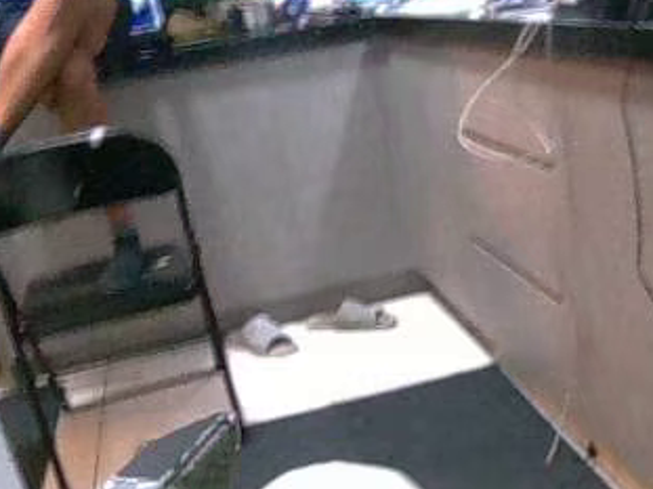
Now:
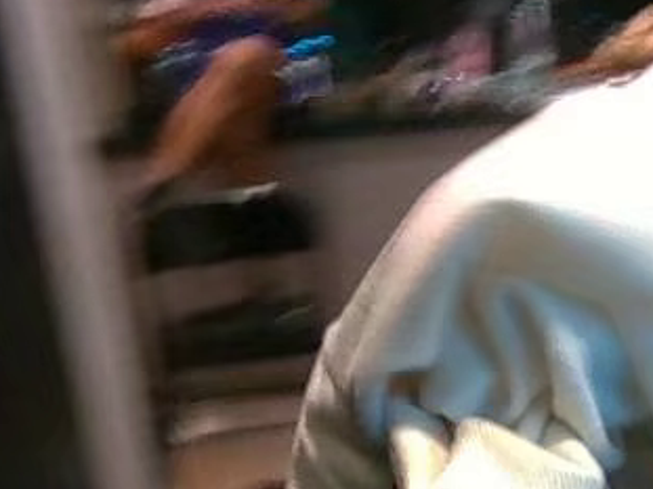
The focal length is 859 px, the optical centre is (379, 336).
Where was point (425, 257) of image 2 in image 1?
moved
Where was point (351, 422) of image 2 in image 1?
on the gripper
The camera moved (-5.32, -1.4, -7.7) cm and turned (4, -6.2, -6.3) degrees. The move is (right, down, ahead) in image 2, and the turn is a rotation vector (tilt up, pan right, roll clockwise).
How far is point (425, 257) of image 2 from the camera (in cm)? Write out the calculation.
Same point in image 1: it moved, so can't triangulate
Depth by eye ≈ 9.4 cm
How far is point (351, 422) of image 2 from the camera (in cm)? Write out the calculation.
Same point in image 1: it moves with the camera, so can't triangulate
Depth by eye ≈ 9.8 cm
